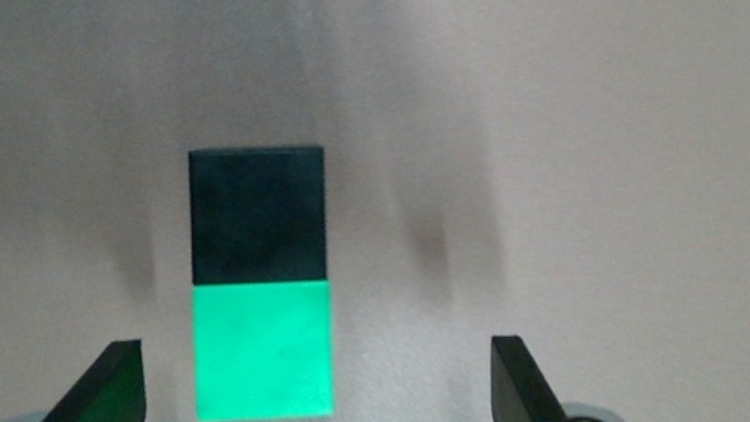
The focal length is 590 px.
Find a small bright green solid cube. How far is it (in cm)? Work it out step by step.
Location: (263, 360)
Endpoints: (260, 284), (266, 418)
Apparent span = sqrt((266 - 260)^2 + (418 - 284)^2) = 134 px
True span ≈ 3.3 cm
Distance from the camera = focal length * true span / apparent span = 590 * 3.3 / 134 = 14.5 cm
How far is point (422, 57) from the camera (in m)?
0.190
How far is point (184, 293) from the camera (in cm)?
18.0
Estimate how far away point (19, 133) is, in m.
0.178
